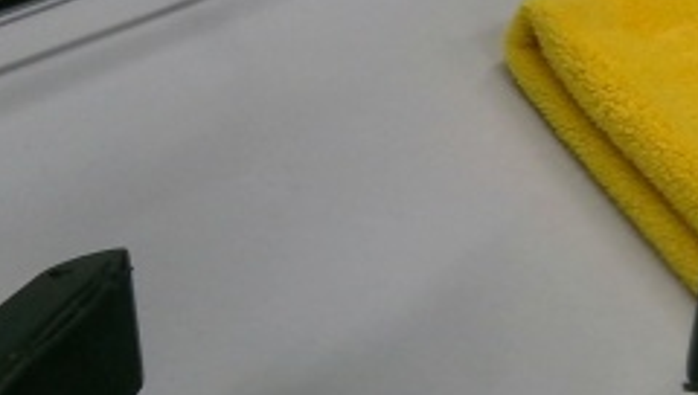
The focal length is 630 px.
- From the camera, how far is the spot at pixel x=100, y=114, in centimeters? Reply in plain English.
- The camera sees the spot at pixel x=100, y=114 at a depth of 17.6 centimeters.
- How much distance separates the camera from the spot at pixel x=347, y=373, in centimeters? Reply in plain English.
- The spot at pixel x=347, y=373 is at a depth of 13.8 centimeters.
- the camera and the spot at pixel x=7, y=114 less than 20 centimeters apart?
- Yep.
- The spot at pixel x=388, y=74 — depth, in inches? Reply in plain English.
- The distance between the lens and the spot at pixel x=388, y=74 is 7.8 inches.
